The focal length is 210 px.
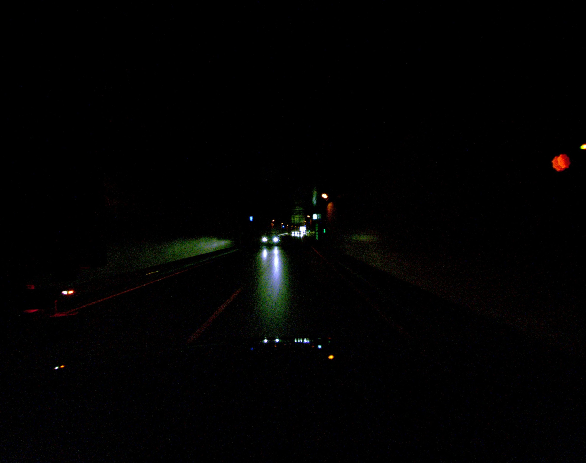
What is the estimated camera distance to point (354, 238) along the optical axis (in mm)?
9595

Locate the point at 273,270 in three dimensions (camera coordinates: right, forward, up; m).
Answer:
(-0.90, 9.01, -1.59)

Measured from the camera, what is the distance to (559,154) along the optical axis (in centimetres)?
207

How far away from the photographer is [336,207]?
45.1 feet

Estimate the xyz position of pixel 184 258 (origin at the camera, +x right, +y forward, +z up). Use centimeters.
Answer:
(-597, 1124, -133)

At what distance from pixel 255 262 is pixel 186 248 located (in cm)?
386

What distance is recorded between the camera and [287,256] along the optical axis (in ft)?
45.0

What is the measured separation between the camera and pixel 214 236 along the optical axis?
50.4 ft

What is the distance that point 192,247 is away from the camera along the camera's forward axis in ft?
39.7

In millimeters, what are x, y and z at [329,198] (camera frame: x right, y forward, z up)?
(2798, 16377, 2812)

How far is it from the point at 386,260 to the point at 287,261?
6.45 metres

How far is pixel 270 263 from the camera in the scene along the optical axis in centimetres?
1108

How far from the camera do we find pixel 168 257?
987 centimetres

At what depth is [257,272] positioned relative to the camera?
28.3 feet
